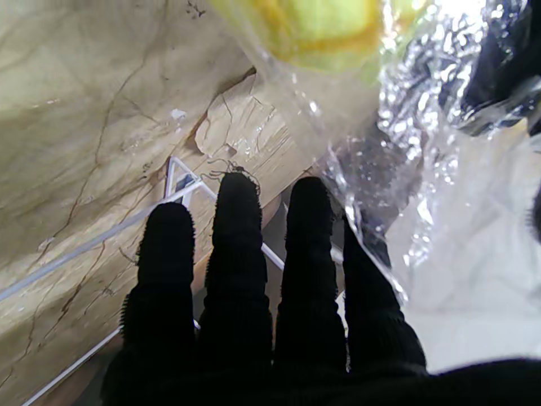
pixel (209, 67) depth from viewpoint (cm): 19.8
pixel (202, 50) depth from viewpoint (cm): 18.1
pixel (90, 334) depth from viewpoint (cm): 37.7
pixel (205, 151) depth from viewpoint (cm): 26.6
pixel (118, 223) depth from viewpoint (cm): 24.8
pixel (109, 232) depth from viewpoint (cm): 24.9
